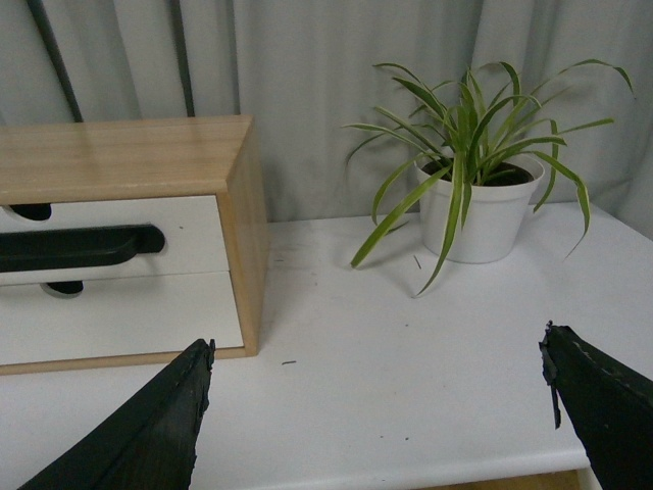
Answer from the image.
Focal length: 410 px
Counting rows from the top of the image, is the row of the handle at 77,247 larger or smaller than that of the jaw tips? smaller
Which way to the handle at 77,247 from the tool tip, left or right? left
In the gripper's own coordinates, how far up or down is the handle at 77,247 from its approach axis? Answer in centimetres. down: 10.3 centimetres
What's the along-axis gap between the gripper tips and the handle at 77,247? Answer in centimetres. around 22.6 centimetres
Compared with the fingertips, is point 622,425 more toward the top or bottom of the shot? bottom
